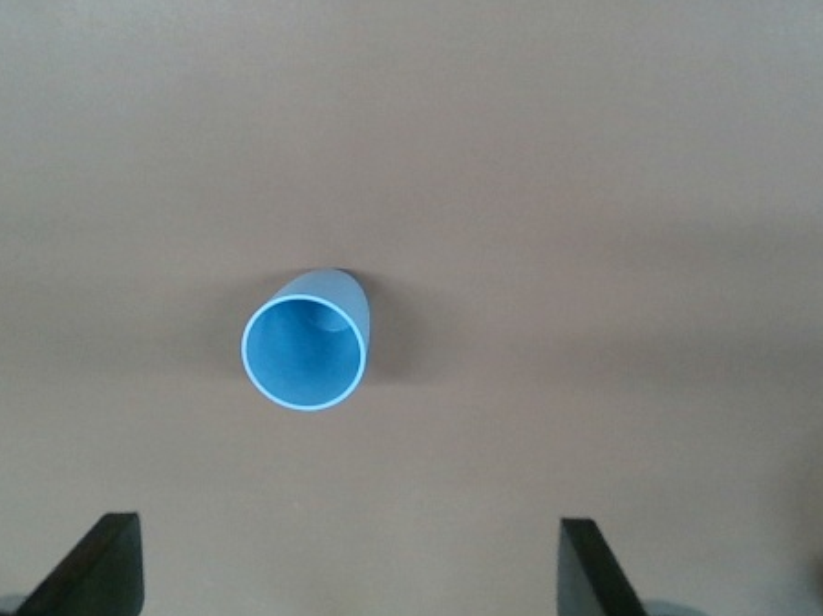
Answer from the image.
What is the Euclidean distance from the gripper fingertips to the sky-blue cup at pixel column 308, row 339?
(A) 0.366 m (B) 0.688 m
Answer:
(A)
